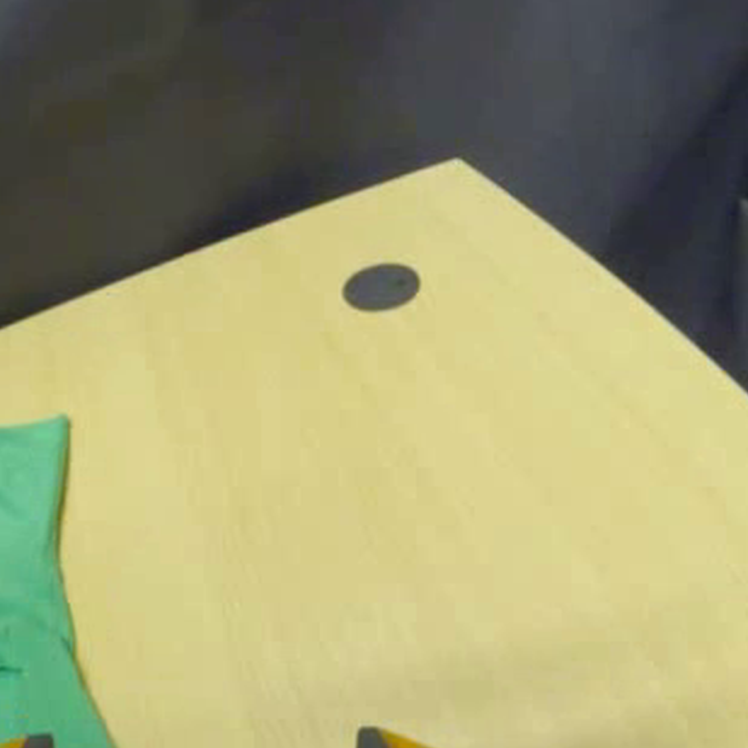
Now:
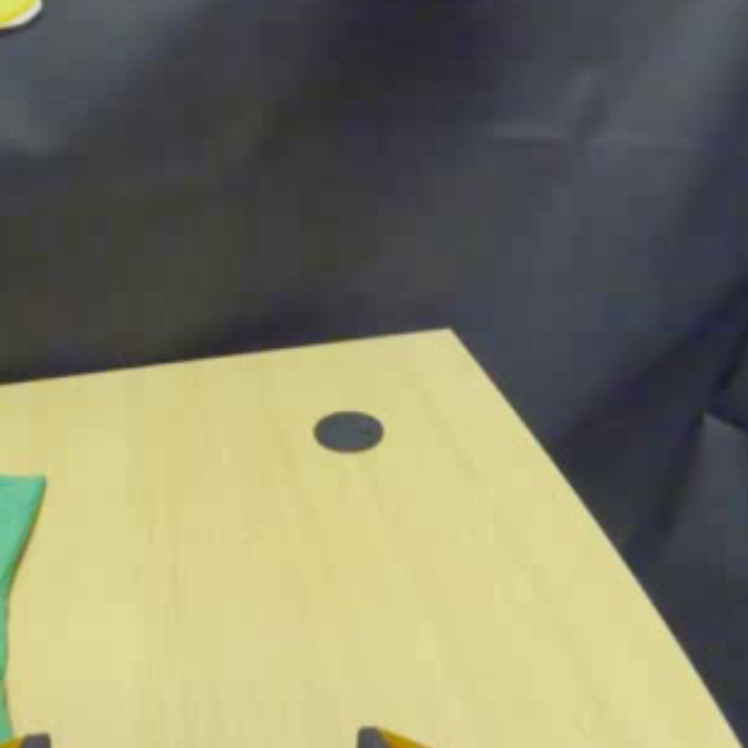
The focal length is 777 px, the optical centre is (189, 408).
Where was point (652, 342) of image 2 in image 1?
[671, 144]
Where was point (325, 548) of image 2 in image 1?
[395, 426]
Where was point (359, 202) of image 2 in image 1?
[321, 49]
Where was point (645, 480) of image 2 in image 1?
[699, 280]
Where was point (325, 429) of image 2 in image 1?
[355, 291]
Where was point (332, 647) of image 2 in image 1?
[430, 535]
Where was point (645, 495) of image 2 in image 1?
[703, 295]
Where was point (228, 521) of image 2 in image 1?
[280, 419]
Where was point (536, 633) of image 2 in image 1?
[654, 477]
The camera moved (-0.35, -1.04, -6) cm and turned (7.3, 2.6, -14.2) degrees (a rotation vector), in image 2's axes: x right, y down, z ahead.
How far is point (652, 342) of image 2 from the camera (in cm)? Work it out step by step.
In image 1: (671, 144)
Lens distortion: too large to triangulate
Depth ≈ 67.7 cm
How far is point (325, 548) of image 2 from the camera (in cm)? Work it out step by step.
In image 1: (395, 426)
Lens distortion: too large to triangulate
Depth ≈ 47.8 cm
